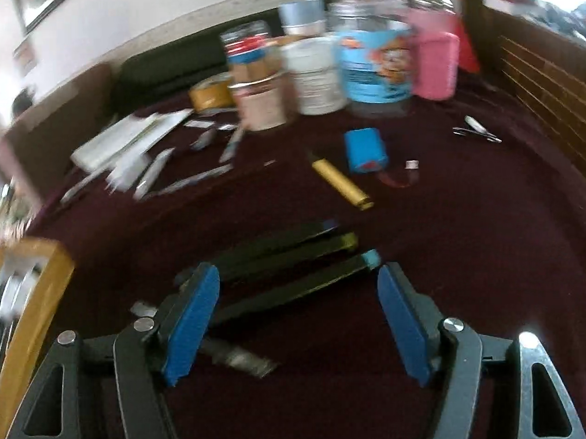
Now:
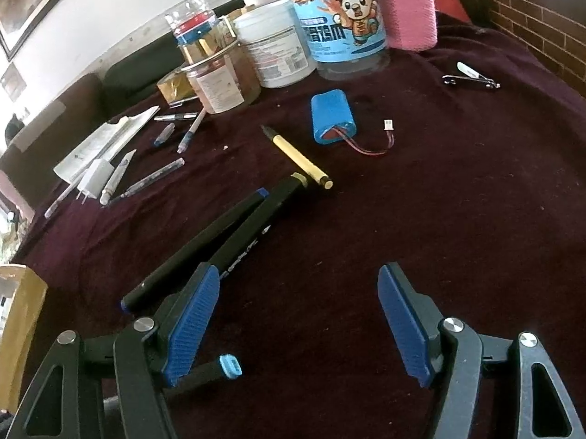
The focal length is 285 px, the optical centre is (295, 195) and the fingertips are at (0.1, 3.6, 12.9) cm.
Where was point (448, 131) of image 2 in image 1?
[458, 174]
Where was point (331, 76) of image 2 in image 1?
[360, 113]
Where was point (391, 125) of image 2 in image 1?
[416, 165]
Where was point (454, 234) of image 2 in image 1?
[458, 256]
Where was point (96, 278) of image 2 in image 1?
[129, 266]
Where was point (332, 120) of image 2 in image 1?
[370, 154]
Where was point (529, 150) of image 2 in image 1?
[520, 197]
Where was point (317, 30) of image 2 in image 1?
[359, 74]
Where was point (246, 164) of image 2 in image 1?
[288, 182]
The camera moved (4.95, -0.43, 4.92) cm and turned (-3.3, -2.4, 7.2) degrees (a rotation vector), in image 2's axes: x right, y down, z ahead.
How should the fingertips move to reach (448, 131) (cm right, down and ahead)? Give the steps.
Same point in image 1: (458, 174)
Lens distortion: too large to triangulate
Depth ≈ 20.2 cm
Right of the camera ≈ 12.4 cm
Down from the camera ≈ -5.2 cm
From the fingertips = (right, down, depth) - fingertips = (12.4, -5.2, 20.2) - (0.1, 3.6, 12.9) = (12.3, -8.8, 7.3) cm
If I closed now, would that point be between the fingertips? no
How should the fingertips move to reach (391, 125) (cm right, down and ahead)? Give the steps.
Same point in image 1: (416, 165)
Lens distortion: too large to triangulate
Depth ≈ 21.5 cm
Right of the camera ≈ 7.8 cm
Down from the camera ≈ -5.7 cm
From the fingertips = (right, down, depth) - fingertips = (7.8, -5.7, 21.5) - (0.1, 3.6, 12.9) = (7.7, -9.3, 8.6) cm
If I closed now, would that point be between the fingertips? no
